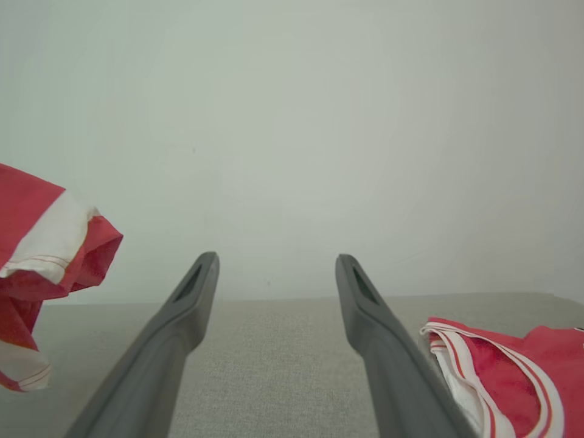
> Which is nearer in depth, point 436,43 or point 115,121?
point 436,43
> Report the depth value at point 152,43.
23.2 inches
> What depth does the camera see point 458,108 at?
22.7 inches
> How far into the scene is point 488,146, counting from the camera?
23.3 inches
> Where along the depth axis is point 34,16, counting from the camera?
23.1 inches
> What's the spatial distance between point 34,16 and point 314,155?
26.3 inches
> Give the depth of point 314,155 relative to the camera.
24.7 inches
